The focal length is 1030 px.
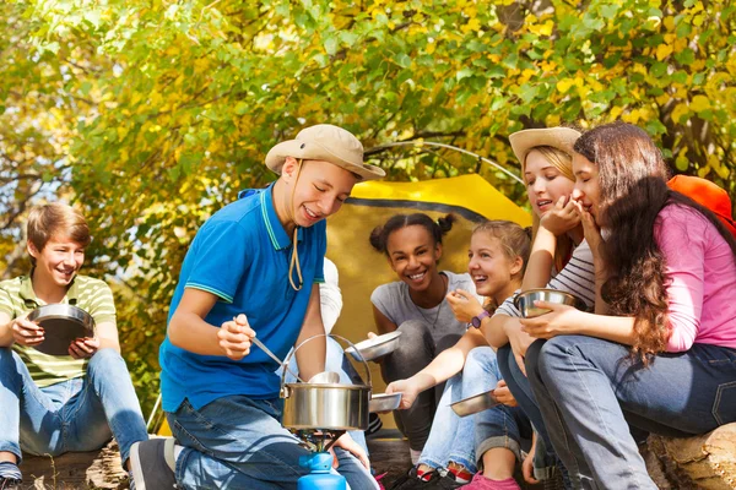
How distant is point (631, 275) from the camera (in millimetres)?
2762

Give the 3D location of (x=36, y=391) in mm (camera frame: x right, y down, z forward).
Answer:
(-1356, 599, 4203)

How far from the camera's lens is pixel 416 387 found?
3.76 meters

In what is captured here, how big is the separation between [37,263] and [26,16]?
88.5 inches

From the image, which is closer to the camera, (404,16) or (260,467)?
(260,467)

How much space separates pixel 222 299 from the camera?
3059mm

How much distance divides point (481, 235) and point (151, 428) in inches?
168

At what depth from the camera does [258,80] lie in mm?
5750

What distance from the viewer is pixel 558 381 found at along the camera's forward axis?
2.73 m

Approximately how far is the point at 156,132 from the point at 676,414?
4.19 metres

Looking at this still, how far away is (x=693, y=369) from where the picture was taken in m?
2.73

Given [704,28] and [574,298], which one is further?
[704,28]

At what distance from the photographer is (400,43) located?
5.45 m

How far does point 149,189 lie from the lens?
7.00 metres

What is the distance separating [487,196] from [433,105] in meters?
0.96

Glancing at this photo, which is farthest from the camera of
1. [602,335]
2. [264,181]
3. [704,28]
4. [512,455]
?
[264,181]

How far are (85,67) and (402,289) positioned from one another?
5037 millimetres

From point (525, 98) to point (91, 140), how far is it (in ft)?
8.83

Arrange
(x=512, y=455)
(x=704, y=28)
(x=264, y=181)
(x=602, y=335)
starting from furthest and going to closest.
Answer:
1. (x=264, y=181)
2. (x=704, y=28)
3. (x=512, y=455)
4. (x=602, y=335)

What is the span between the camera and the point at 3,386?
4039mm

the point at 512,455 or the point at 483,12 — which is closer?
the point at 512,455

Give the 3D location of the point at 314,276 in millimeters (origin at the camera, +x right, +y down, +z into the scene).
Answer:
(-176, 103, 3402)

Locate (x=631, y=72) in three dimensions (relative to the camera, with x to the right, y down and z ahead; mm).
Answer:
(1394, -913, 5449)
